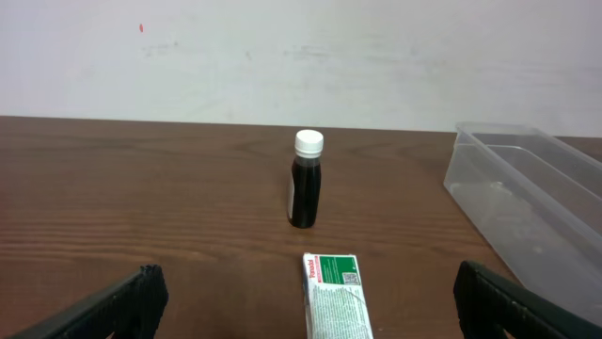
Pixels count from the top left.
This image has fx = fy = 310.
Lateral offset direction of the container seen at (523, 182) relative to the TCP: left or right? Answer: In this image, the container seen at (523, 182) sits on the gripper's right.
Along the approach vector, what's the offset from the TCP to the container seen at (523, 182)? A rough figure will do. Answer: In the pointing direction, the distance still to close between the jaws and the container seen at (523, 182) is 20 cm.
